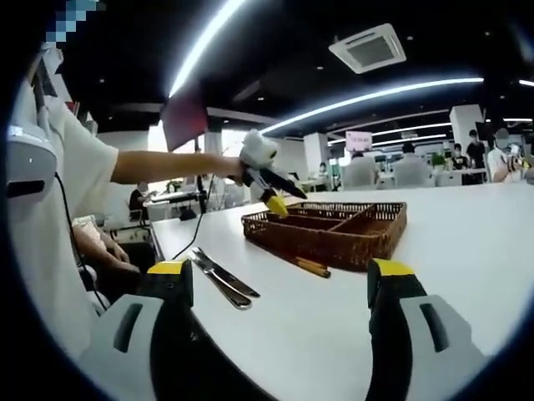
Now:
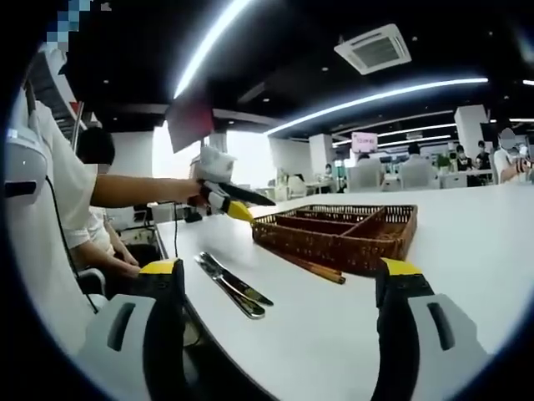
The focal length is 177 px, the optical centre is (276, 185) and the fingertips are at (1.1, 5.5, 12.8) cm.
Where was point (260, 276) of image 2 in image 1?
[249, 270]
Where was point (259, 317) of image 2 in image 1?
[246, 309]
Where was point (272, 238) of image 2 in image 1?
[262, 234]
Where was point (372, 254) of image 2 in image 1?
[357, 249]
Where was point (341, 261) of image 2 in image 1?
[327, 255]
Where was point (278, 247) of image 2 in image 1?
[267, 243]
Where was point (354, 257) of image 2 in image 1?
[340, 252]
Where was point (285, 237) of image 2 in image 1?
[274, 233]
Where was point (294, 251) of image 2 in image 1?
[283, 246]
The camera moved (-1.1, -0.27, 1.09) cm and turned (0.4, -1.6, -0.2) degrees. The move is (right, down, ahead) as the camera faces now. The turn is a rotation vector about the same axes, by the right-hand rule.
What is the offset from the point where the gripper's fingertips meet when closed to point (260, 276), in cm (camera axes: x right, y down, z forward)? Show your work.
Same point in image 1: (249, 270)
Lens distortion: small
With the camera's turn undone = (249, 270) rotated by (-0.4, 1.6, 0.2) degrees = (254, 271)
Parallax in x = 254 − 260 = -6 px, too small to triangulate
Depth by eye ≈ 24.6 cm
Right of the camera ≈ -2.5 cm
Down from the camera ≈ 13.9 cm
From the fingertips = (right, down, depth) − fingertips = (-2.5, 13.9, 24.6) − (1.1, 5.5, 12.8) = (-3.6, 8.4, 11.8) cm
Between the fingers? no
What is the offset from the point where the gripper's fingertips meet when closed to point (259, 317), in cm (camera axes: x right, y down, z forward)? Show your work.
Same point in image 1: (246, 309)
Lens distortion: too large to triangulate
Depth by eye ≈ 14.9 cm
Right of the camera ≈ -1.8 cm
Down from the camera ≈ 14.0 cm
From the fingertips = (right, down, depth) − fingertips = (-1.8, 14.0, 14.9) − (1.1, 5.5, 12.8) = (-2.9, 8.5, 2.1) cm
Between the fingers? no
